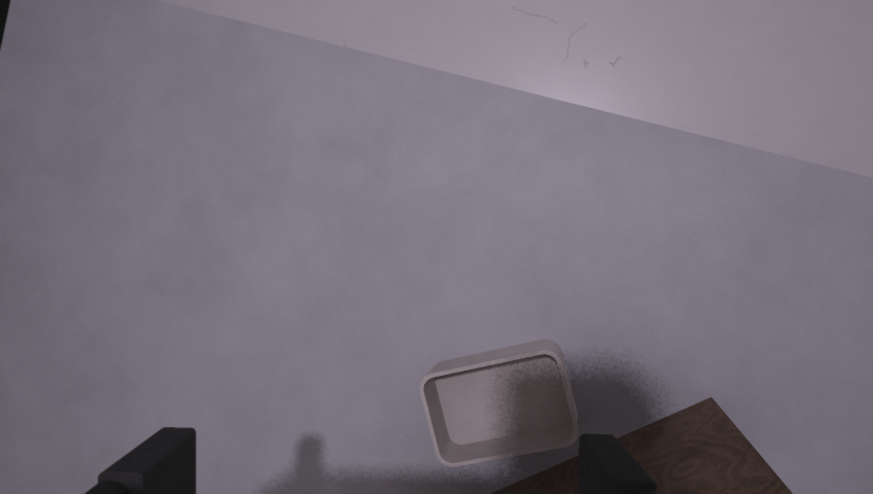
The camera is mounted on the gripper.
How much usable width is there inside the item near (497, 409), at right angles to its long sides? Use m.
0.044 m.
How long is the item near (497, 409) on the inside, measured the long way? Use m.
0.067 m.
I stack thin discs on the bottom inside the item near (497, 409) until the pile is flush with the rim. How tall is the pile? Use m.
0.026 m.
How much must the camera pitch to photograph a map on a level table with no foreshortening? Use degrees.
12 degrees.
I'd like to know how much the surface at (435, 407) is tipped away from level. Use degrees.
89 degrees.
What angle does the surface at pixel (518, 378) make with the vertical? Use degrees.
90 degrees.
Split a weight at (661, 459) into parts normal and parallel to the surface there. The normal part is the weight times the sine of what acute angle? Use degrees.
0 degrees.
